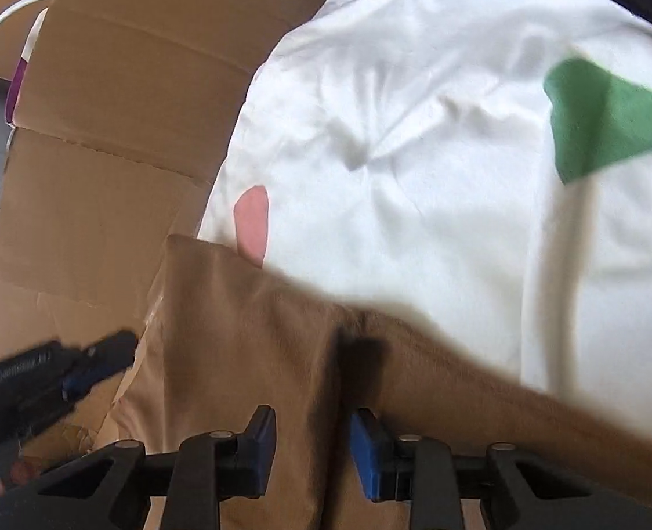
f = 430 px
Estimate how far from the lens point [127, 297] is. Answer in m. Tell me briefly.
The depth of point [127, 297] is 0.475 m.
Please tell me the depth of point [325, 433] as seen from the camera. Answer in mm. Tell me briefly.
In this image, the depth of point [325, 433] is roughly 152 mm.
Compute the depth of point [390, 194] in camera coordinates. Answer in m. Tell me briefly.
Relative to the camera, point [390, 194] sits at a depth of 0.186 m.
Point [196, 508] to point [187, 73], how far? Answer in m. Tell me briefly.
The distance of point [196, 508] from point [187, 73] is about 0.358 m.
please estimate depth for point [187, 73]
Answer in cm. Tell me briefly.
From where the picture was taken, point [187, 73] is about 33.5 cm away.
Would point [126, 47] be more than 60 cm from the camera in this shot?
no
